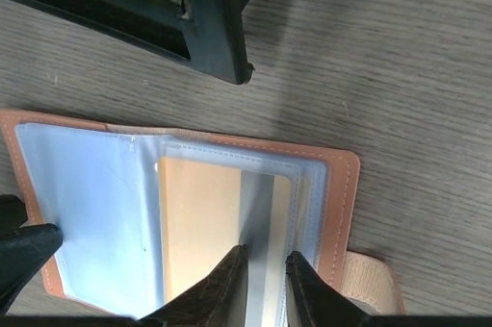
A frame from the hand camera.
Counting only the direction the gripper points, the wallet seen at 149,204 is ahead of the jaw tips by 2.4 cm.
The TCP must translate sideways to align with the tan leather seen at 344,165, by 2.9 cm to the right.
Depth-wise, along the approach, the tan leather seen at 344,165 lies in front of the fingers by 2.0 cm.
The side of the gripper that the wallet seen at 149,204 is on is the left.
